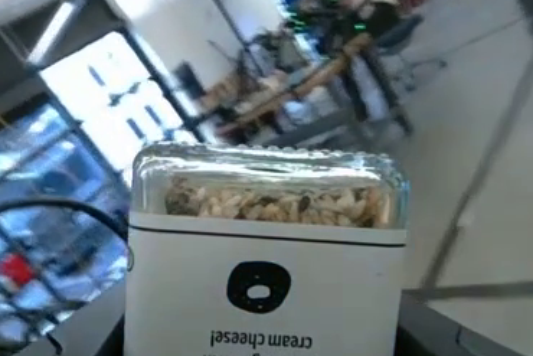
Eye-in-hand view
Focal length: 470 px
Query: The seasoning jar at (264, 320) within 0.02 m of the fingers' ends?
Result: No.
